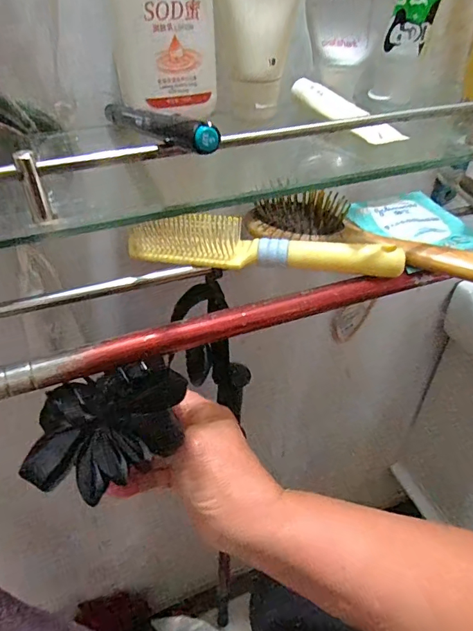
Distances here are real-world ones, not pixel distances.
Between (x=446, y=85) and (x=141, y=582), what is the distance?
840 millimetres

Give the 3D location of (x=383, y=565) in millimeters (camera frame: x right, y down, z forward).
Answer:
(91, 155, 271)

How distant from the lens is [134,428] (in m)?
0.290

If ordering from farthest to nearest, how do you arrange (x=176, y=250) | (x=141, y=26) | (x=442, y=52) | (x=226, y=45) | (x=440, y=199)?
1. (x=440, y=199)
2. (x=442, y=52)
3. (x=176, y=250)
4. (x=226, y=45)
5. (x=141, y=26)

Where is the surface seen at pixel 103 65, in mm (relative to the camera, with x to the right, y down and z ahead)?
(-84, -156, 274)

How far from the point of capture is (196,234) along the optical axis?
32.6 cm

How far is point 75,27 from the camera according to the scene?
26.0cm

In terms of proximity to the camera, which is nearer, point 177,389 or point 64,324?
point 177,389

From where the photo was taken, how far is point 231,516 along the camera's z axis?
0.291m

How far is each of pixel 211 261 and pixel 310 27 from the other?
167 mm

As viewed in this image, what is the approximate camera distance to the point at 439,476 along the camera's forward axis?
73.0 cm

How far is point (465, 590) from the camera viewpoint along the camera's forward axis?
257 mm

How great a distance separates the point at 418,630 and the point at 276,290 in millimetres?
293

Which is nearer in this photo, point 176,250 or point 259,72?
point 259,72

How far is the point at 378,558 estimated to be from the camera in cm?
27.3

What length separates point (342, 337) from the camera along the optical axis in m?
0.547

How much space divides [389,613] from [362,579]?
2.5 centimetres

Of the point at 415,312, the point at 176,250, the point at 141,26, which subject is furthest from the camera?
the point at 415,312

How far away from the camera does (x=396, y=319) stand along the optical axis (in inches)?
23.92

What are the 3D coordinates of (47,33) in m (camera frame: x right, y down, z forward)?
(-0.111, -0.165, 0.257)

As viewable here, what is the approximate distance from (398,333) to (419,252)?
0.340m

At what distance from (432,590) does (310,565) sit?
0.236 feet

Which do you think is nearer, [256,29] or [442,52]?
[256,29]
